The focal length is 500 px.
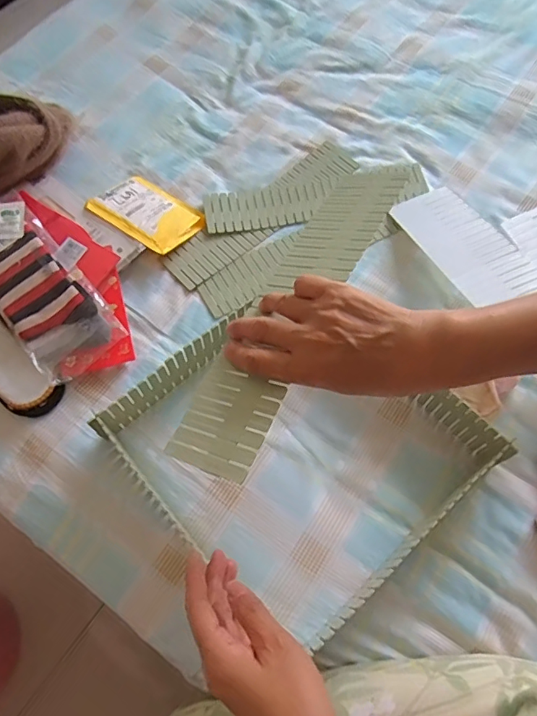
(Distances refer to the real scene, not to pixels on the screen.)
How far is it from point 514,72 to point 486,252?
410 mm

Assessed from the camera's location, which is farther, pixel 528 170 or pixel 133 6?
pixel 133 6

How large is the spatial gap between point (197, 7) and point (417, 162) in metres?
0.463

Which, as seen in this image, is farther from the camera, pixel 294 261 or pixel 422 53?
pixel 422 53

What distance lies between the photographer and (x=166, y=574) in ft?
1.702

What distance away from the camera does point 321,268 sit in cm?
67.0

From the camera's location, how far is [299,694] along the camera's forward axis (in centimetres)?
29.8

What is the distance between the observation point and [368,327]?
322 mm

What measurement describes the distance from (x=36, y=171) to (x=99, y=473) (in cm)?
42.3

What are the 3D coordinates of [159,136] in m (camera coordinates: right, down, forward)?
(-0.163, -0.333, 0.747)

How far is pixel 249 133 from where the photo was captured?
2.474 ft

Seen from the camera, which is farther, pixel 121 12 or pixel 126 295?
pixel 121 12

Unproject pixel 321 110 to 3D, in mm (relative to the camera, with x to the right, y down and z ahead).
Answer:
(82, -383, 772)

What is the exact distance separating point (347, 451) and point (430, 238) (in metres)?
0.289

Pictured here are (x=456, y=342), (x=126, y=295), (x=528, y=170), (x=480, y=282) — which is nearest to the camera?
(x=456, y=342)

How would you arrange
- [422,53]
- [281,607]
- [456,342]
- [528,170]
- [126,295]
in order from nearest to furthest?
[456,342], [281,607], [126,295], [528,170], [422,53]

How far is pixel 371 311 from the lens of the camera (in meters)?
0.325

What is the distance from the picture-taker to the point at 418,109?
0.763m

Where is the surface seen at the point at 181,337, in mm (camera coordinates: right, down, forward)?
(-109, -26, 622)

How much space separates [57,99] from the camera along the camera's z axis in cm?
75.5

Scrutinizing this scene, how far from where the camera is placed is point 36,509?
54.6cm

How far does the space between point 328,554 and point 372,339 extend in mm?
291

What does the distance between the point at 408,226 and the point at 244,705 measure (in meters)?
0.560
